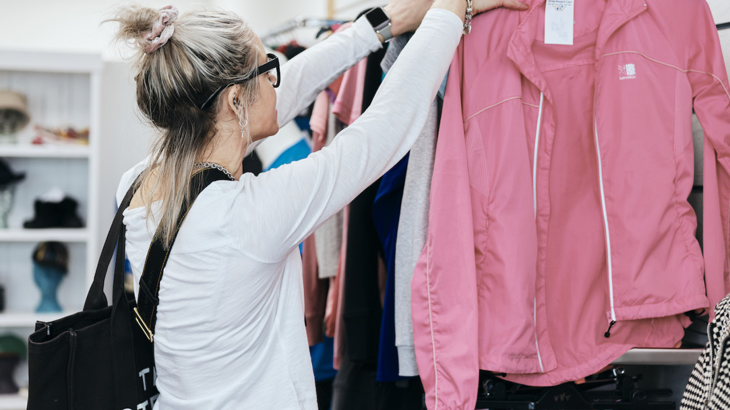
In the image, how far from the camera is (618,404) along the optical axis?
1.56m

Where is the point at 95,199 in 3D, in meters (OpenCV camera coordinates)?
(-1.19, -0.02, 3.45)

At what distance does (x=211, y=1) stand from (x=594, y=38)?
589 cm

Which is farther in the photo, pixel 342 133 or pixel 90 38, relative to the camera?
pixel 90 38

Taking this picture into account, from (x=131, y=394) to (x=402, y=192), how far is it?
73cm

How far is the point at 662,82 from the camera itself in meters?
1.59

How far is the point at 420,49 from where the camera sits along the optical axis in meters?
1.37

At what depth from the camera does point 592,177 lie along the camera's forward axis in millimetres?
1659

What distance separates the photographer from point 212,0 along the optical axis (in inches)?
282

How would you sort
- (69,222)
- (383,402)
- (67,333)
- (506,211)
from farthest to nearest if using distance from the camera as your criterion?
(69,222) → (383,402) → (506,211) → (67,333)

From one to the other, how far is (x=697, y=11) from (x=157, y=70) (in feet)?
3.58

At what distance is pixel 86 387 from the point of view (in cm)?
126

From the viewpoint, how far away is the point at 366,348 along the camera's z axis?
184 centimetres

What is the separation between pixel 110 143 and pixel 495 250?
2.72m

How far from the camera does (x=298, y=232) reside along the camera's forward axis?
4.03 ft

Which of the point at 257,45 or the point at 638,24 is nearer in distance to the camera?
the point at 257,45

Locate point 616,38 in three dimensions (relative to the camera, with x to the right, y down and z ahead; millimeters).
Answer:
(509, -337, 1605)

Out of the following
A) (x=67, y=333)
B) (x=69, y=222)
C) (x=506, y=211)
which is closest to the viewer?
(x=67, y=333)

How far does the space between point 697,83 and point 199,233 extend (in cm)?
106

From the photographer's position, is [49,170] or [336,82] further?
[49,170]

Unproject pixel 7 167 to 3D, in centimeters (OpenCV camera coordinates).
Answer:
(-158, -16, 346)

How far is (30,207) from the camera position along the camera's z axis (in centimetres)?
355

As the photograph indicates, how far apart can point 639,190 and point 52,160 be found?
9.26ft
